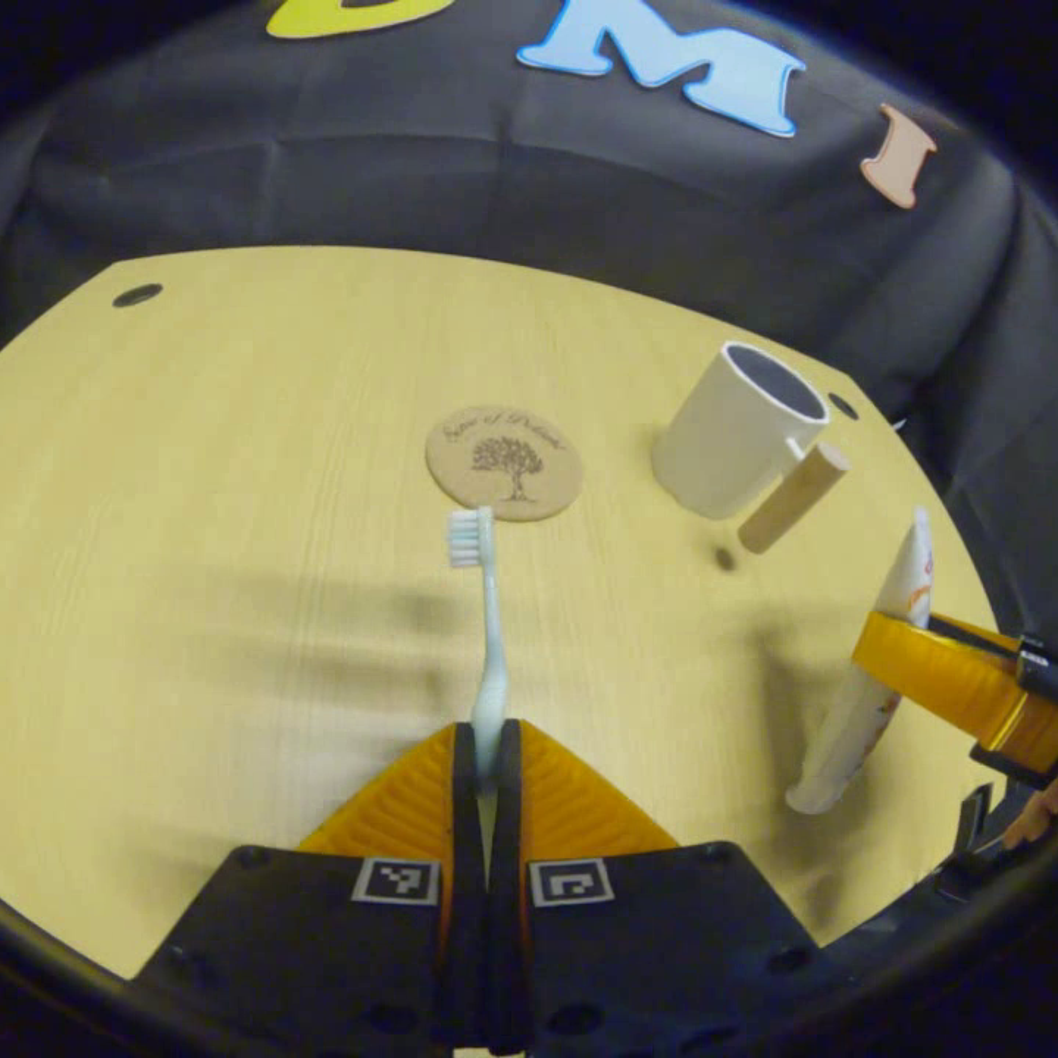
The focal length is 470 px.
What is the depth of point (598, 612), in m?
0.242
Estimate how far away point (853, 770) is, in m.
0.145
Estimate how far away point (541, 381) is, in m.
0.354
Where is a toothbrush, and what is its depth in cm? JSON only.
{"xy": [470, 523], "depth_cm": 16.6}
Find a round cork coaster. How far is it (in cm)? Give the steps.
Pixel: (504, 457)
Opposite edges: (431, 433), (579, 490)
Span in pixels = √((579 - 431)² + (490 - 433)²) = 159 px
True span ≈ 10.2 cm
Distance from the camera = focal length · true span / span in pixels = 470 · 10.2 / 159 = 30.2 cm
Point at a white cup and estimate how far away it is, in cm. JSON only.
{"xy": [753, 416], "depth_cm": 22.9}
